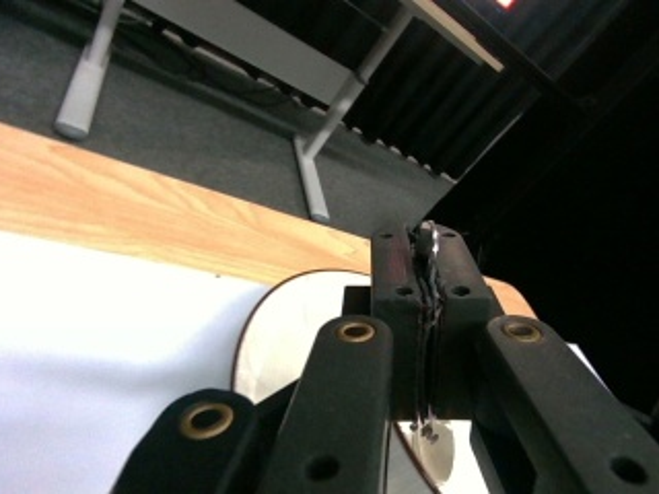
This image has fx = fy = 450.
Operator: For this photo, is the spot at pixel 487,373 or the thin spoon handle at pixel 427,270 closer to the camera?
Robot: the spot at pixel 487,373
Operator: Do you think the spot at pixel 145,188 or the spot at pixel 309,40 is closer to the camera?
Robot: the spot at pixel 145,188
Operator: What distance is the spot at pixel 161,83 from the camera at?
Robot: 162.9 cm
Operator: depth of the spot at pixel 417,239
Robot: 10.7 cm
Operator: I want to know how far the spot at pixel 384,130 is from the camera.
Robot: 236.9 cm
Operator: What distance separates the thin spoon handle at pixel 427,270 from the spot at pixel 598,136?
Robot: 134.3 cm
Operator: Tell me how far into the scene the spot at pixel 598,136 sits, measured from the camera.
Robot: 117.7 cm
